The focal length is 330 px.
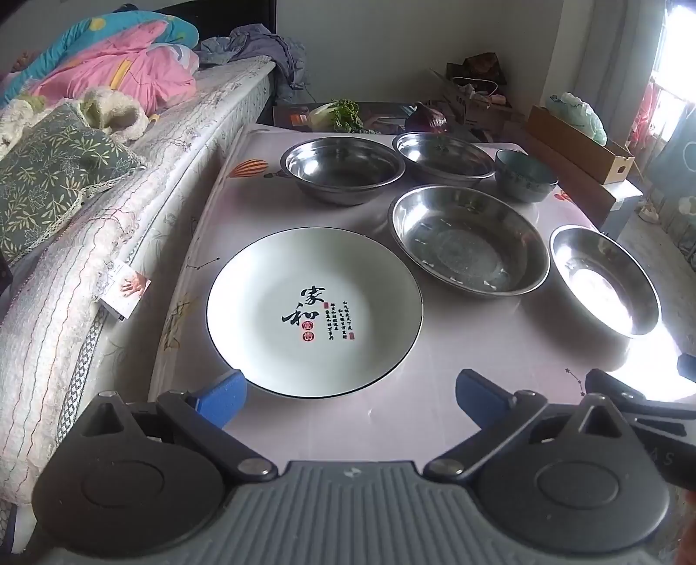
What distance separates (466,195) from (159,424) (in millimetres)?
432

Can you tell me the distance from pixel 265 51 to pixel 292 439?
162.8 centimetres

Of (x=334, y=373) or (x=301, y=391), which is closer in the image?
(x=301, y=391)

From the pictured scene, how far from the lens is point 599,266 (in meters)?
0.378

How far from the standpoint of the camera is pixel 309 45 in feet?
4.838

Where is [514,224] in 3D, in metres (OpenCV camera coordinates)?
(0.216, -0.097, 0.384)

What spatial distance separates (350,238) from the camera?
12.96 inches

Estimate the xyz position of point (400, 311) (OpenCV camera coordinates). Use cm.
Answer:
(4.4, 1.3, 28.5)

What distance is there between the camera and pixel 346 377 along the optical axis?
250mm

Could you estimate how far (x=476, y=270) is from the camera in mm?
355

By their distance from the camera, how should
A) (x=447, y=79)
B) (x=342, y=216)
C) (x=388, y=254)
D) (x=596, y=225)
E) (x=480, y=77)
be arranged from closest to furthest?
(x=388, y=254) → (x=342, y=216) → (x=596, y=225) → (x=480, y=77) → (x=447, y=79)

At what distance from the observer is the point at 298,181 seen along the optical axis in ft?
1.264

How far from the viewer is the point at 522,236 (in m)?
0.372

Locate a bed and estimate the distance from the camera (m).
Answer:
[143, 143], 0.467 m

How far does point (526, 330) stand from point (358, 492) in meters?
0.313

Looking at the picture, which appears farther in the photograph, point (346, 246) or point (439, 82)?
point (439, 82)

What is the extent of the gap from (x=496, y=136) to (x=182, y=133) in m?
1.708

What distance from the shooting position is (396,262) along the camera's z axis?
30.9 centimetres
